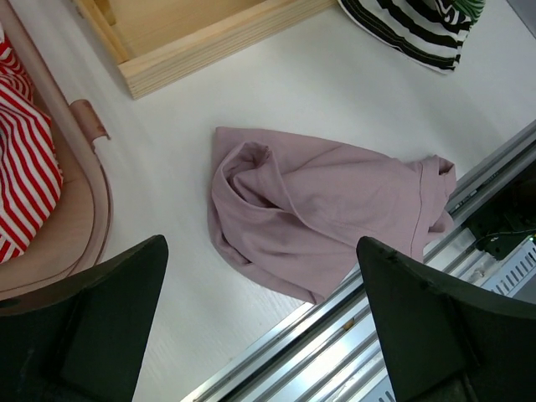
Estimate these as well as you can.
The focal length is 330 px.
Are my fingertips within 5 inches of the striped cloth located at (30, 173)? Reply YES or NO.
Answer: NO
